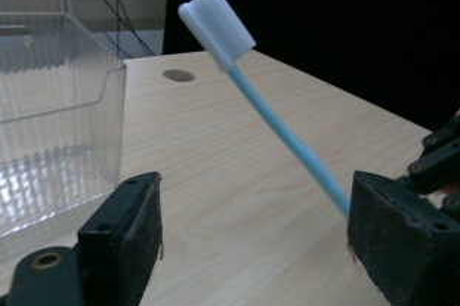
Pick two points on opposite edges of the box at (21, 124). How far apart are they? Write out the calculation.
Physical span ≈ 15.3 cm
Edges: (21, 14), (21, 228)
Span in the image = 228 - 14 = 214 px
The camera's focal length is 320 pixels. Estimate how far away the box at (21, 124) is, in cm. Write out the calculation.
Distance = focal length × physical span / span in the image = 320 × 15.3 / 214 = 22.9 cm
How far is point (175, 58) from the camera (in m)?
0.55
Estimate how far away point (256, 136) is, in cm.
38.7
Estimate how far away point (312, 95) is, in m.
0.54
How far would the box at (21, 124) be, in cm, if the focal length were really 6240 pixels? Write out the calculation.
Distance = focal length × physical span / span in the image = 6240 × 15.3 / 214 = 446.1 cm
